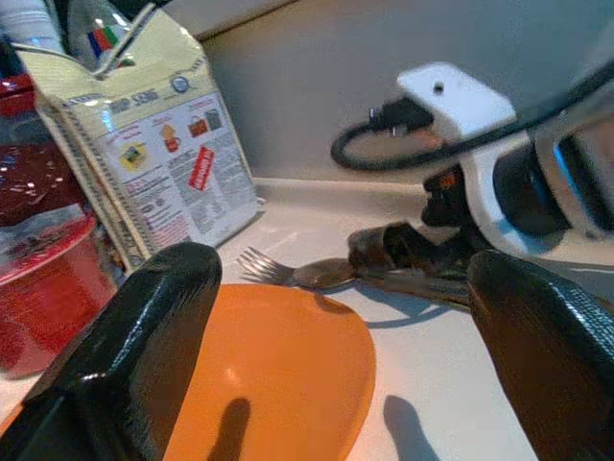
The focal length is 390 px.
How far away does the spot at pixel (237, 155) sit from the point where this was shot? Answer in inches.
The camera is 16.1in from the spot at pixel (237, 155).
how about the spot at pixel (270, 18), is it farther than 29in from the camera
Nope
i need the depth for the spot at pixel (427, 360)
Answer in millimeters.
Approximately 201mm.
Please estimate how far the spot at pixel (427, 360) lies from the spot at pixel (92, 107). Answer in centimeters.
roughly 30.9cm
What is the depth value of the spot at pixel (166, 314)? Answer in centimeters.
The spot at pixel (166, 314) sits about 6.9cm away.
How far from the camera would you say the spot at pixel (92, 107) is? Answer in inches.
Looks like 12.3in.
